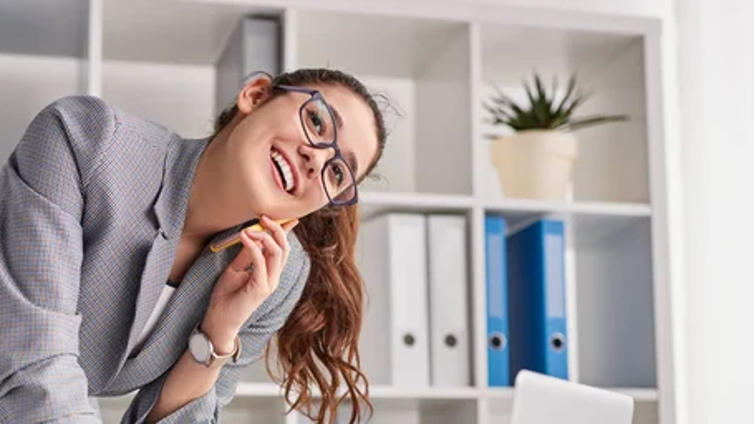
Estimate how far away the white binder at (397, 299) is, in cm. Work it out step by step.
Edges: (393, 213), (396, 387)
Actual size ≈ 35.6 cm
Apparent size = sqrt((396 - 393)^2 + (387 - 213)^2) = 174 px
Focal length ≈ 1210 px
Distance = focal length * actual size / apparent size = 1210 * 35.6 / 174 = 247.6 cm
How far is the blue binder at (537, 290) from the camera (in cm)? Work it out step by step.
Edges: (541, 218), (545, 374)
Actual size ≈ 32.8 cm
Apparent size = sqrt((545 - 541)^2 + (374 - 218)^2) = 156 px
Distance = focal length * actual size / apparent size = 1210 * 32.8 / 156 = 254.4 cm
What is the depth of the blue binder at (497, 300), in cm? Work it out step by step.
Edges: (495, 214), (499, 387)
Actual size ≈ 35.9 cm
Apparent size = sqrt((499 - 495)^2 + (387 - 214)^2) = 173 px
Distance = focal length * actual size / apparent size = 1210 * 35.9 / 173 = 251.1 cm
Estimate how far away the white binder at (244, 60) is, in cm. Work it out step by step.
Edges: (278, 17), (216, 114)
Actual size ≈ 23.5 cm
Apparent size = sqrt((278 - 216)^2 + (114 - 17)^2) = 115 px
Distance = focal length * actual size / apparent size = 1210 * 23.5 / 115 = 247.3 cm
